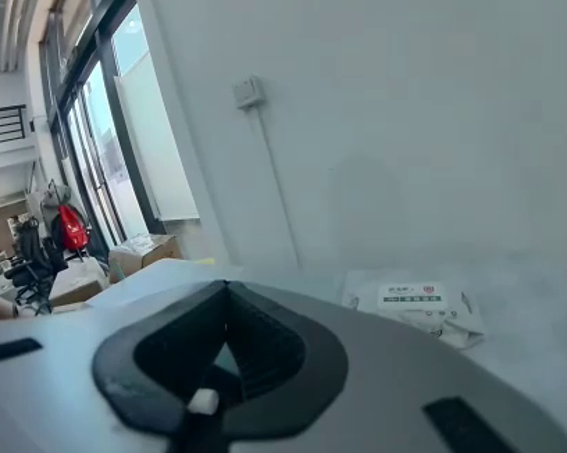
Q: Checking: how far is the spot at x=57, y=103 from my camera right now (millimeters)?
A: about 1404 mm
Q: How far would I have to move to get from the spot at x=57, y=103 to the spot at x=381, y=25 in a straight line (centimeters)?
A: about 348.0 cm
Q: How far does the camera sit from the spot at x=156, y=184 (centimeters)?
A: about 137.7 cm
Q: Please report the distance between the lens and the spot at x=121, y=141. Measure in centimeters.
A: about 123.0 cm
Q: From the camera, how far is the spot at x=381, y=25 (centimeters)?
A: about 35.9 cm
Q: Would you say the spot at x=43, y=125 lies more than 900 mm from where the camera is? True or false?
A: true
